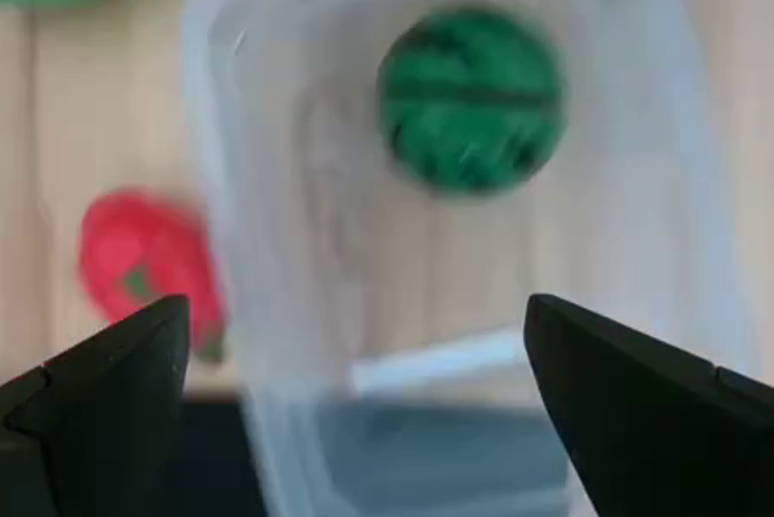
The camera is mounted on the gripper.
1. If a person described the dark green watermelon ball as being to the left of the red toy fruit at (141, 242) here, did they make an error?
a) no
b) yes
b) yes
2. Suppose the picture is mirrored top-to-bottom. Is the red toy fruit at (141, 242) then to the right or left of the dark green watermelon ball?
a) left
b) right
a) left
